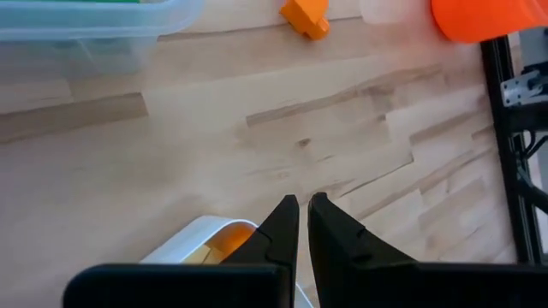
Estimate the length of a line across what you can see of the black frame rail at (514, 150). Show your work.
Actual span ≈ 5.5 cm
Edges: (499, 154), (524, 149)
Span in the image = √((524 - 499)² + (154 - 149)²) = 25 px
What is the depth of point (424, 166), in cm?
45.9
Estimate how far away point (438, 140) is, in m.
0.480
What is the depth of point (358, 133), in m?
0.388
